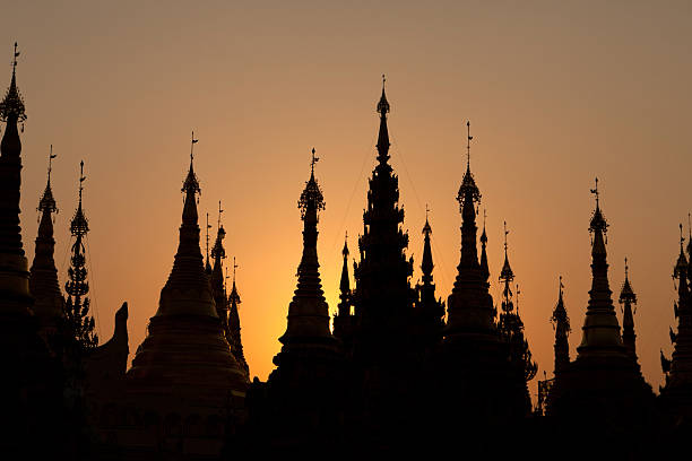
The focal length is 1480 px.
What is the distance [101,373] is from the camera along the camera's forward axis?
207 feet

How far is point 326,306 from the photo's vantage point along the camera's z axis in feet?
178

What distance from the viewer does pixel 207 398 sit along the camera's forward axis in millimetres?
61875

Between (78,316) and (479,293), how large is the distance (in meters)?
15.1

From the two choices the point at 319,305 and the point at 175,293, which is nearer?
the point at 319,305

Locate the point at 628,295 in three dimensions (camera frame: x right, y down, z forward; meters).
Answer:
(13.21, 3.04, 69.50)

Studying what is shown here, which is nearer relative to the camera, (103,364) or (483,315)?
(483,315)

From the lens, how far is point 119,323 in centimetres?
6550

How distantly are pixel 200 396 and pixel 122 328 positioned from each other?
593cm

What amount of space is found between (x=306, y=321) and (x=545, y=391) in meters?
16.8

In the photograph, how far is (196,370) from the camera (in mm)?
62375

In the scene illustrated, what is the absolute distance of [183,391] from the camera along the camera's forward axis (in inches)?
2429

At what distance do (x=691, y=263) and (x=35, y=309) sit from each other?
26.8 meters

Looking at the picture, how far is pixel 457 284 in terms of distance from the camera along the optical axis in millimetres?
54719

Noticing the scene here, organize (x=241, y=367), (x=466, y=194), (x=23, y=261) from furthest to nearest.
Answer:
(x=241, y=367) → (x=466, y=194) → (x=23, y=261)

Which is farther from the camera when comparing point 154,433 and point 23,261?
point 154,433

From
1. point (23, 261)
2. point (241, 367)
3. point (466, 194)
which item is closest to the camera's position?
point (23, 261)

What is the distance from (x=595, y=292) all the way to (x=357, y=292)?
16.1m

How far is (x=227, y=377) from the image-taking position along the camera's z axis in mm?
62812

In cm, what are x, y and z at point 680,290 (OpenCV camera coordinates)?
(1351, 245, 6000)

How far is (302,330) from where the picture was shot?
2096 inches

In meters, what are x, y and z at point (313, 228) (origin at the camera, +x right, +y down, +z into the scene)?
(-1.20, -0.06, 55.38)

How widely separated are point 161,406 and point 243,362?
14253 mm
